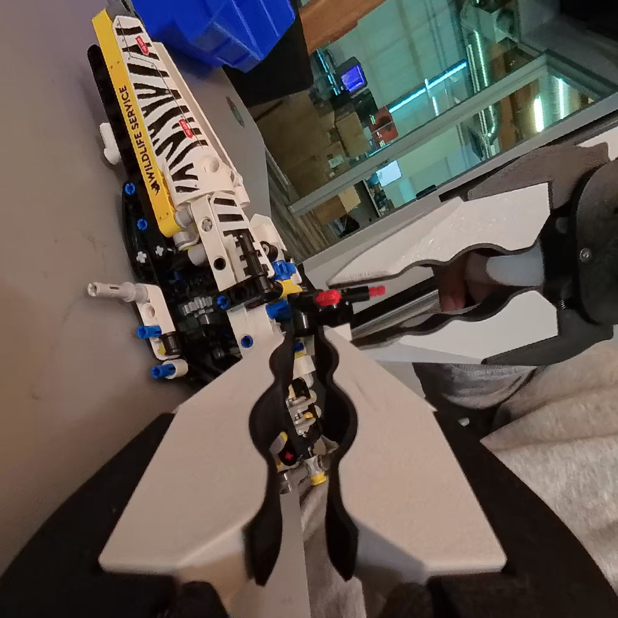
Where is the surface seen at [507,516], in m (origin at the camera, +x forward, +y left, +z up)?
(0.067, -0.035, -0.036)

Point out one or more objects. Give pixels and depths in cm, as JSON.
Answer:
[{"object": "lego model", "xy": [180, 157], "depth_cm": 17.8}]

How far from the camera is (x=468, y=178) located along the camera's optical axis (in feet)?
10.851

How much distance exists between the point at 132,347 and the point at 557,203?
188 millimetres

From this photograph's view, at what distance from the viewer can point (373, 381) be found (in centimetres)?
10.4

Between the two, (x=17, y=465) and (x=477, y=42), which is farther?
(x=477, y=42)

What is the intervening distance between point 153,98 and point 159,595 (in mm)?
186

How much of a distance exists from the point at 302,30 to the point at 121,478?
278.8 centimetres

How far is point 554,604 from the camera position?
5.3 centimetres

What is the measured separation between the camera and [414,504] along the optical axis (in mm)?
69

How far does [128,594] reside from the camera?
5.4 cm

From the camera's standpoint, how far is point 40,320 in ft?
0.428

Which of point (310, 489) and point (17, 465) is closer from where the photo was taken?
point (17, 465)

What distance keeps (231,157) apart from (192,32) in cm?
10.1

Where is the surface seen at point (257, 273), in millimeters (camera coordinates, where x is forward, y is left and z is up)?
(155, 19, 11)

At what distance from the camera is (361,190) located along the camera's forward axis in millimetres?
4708

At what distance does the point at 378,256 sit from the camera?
6.93 inches
